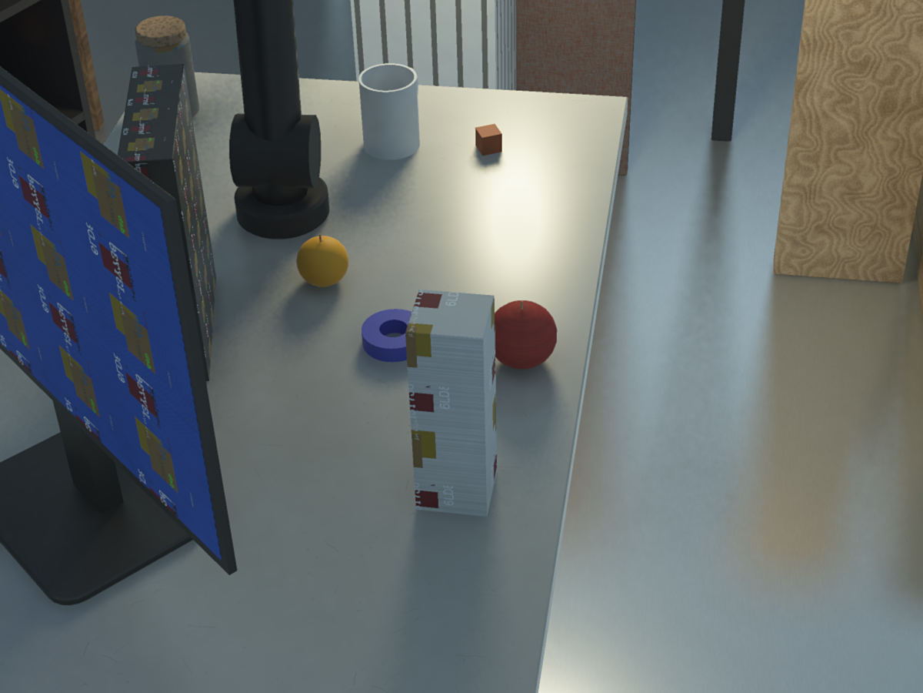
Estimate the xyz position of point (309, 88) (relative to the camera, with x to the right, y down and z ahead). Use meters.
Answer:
(-0.214, -0.364, 2.199)

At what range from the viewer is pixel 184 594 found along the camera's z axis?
57.31 inches

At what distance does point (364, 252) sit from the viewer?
6.174 feet

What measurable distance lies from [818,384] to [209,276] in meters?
1.680

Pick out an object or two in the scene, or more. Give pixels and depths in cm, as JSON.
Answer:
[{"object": "cube", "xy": [488, 139], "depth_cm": 203.5}]

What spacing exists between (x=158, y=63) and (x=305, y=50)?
225.2 centimetres

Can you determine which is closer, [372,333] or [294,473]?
[294,473]

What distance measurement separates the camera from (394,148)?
80.10 inches

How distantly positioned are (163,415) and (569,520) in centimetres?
168.1

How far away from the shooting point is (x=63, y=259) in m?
1.261

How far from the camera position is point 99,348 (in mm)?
1286

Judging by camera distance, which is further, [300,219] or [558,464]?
[300,219]

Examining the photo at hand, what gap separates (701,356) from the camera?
125.76 inches

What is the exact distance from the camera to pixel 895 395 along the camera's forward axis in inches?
121.46

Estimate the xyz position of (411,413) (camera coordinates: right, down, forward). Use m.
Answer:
(-0.047, 0.063, 1.456)

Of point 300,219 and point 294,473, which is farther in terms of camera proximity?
point 300,219

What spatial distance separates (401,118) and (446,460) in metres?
0.664

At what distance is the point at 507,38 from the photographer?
11.157 ft
